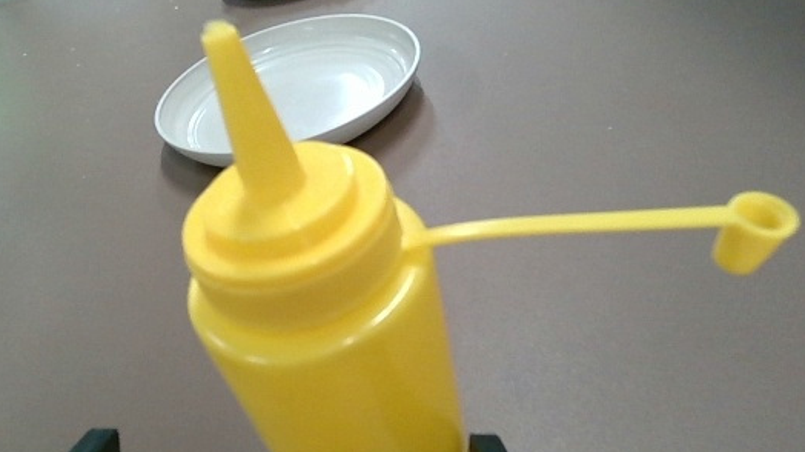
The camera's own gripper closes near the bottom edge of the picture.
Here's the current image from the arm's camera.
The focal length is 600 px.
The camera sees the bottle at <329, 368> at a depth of 96 mm.
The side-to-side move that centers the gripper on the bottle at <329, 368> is 9 mm to the right.
